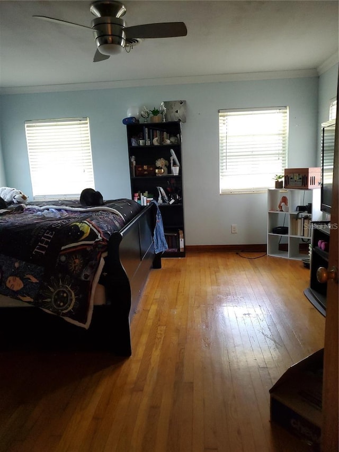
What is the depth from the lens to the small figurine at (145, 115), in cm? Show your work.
Opposite edges: (144, 106), (144, 122)
True size across the line of sight ≈ 21.5 cm
Size in the image = 122 - 106 = 16 px
Focal length ≈ 300 px
Distance from the camera = focal length · true size / size in the image = 300 · 21.5 / 16 = 403.1 cm
